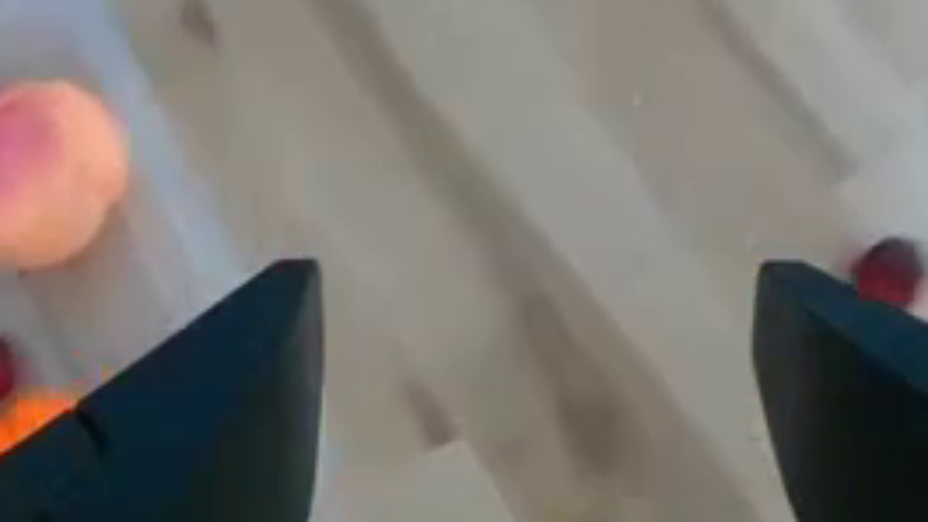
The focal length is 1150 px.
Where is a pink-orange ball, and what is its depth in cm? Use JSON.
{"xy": [29, 173], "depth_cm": 30.3}
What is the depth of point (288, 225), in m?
0.345
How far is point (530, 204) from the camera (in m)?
0.348
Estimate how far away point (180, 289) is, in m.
0.337
